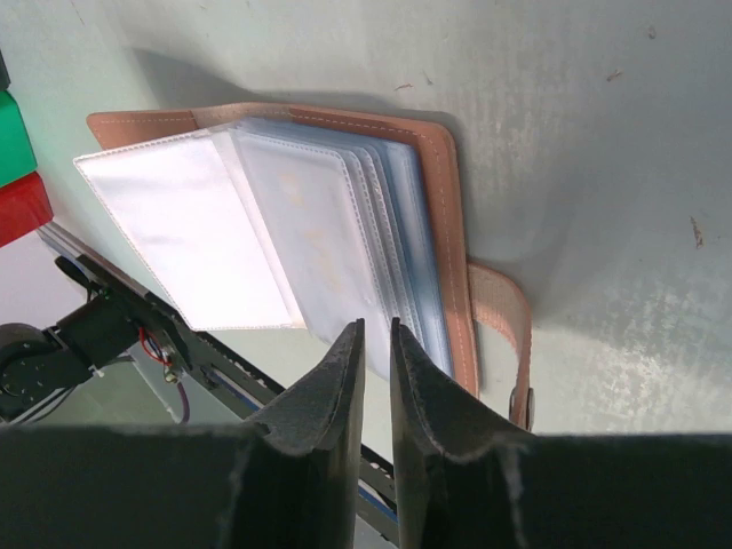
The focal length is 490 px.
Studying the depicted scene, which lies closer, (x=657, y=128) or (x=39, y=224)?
(x=657, y=128)

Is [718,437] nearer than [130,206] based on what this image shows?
Yes

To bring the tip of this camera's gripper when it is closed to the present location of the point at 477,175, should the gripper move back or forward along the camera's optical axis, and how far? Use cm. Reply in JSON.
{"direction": "back", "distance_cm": 3.2}

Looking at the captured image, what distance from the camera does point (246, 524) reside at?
3.3 cm

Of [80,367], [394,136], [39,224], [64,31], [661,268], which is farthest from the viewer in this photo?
[39,224]

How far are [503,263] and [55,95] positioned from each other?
0.982 ft

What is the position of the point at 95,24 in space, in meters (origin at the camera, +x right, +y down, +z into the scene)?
(-0.113, -0.104, 0.207)

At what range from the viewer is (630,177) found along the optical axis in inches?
3.64

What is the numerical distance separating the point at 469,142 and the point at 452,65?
0.018 metres

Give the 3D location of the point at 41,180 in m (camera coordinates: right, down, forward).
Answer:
(-0.309, -0.090, 0.477)

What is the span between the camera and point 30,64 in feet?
0.968

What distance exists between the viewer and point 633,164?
3.57 inches

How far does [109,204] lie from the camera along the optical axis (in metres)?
0.192

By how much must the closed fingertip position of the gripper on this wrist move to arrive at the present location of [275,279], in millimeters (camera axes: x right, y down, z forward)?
(-40, -15, 51)

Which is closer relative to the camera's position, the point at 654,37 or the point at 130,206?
the point at 654,37

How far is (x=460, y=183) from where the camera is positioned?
4.84 inches

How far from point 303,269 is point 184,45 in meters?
0.087

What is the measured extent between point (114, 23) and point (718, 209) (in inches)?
8.43

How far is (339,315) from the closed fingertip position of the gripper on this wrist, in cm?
3.1

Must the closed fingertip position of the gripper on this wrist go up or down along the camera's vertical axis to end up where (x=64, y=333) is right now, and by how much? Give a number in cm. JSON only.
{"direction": "down", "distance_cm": 3.9}

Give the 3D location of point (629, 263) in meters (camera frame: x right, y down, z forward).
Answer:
(0.057, -0.002, 0.104)

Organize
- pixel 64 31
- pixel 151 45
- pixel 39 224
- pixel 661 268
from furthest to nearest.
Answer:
1. pixel 39 224
2. pixel 64 31
3. pixel 151 45
4. pixel 661 268

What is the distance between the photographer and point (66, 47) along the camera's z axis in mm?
242

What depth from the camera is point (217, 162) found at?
166mm

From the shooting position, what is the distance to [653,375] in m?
0.117

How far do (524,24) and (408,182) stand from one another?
4.5 cm

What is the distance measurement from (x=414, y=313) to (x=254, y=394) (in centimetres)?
28.7
